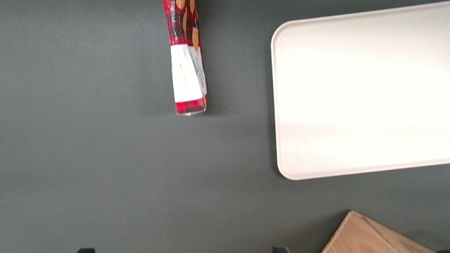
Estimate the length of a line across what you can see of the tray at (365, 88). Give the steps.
Physical size ≈ 27.1 cm
Edges: (356, 13), (373, 171)
Size in the image = √((373 - 356)² + (171 - 13)²) = 159 px
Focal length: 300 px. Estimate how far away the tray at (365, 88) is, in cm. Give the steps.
Depth = focal length · physical size / size in the image = 300 · 27.1 / 159 = 51.1 cm
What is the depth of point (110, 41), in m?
0.489
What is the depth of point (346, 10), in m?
0.473
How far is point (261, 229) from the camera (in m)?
0.578
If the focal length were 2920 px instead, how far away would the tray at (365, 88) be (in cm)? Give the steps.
Depth = focal length · physical size / size in the image = 2920 · 27.1 / 159 = 497.7 cm
